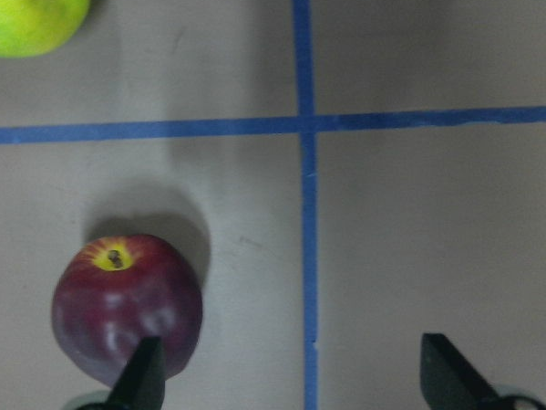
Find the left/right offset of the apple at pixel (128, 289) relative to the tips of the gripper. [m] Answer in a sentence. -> In the left-right direction, the apple at pixel (128, 289) is displaced from the claw by 0.077 m to the left.
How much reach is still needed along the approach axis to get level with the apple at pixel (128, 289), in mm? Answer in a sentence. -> Only counting the approach direction, the apple at pixel (128, 289) is forward of the fingertip plane by 51 mm.
